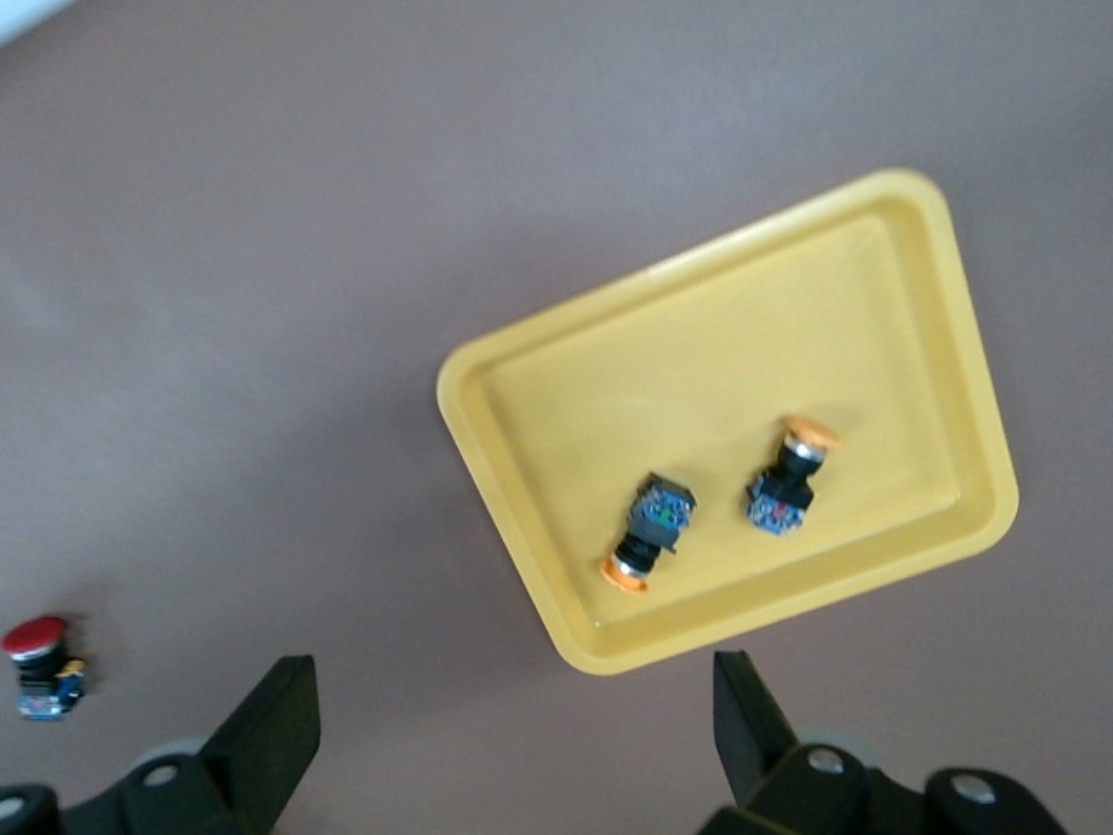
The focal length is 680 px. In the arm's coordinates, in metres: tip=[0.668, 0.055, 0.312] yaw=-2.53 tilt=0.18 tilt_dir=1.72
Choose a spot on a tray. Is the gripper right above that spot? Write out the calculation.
Tray: pixel (574, 437)
Where the gripper would land: (575, 385)
Error right in the image ≈ -0.001 m
Error up in the image ≈ -0.037 m
Image right, in the arm's axes = (cos(yaw), sin(yaw)) = (cos(-2.53), sin(-2.53)) = (-0.819, -0.574)
Image up, in the arm's axes = (-sin(yaw), cos(yaw)) = (0.574, -0.819)
Move = error right · image right + error up · image up = -0.001 · (-0.819, -0.574) + (-0.037) · (0.574, -0.819) = (-0.020, 0.031) m
New position = tip + move = (0.668, 0.055) + (-0.020, 0.031) = (0.648, 0.086) m
Length of the move = √((-0.020)² + 0.031²) = 0.037 m
Lined up (within 0.02 m)? 0.037 ≥ 0.02, so no
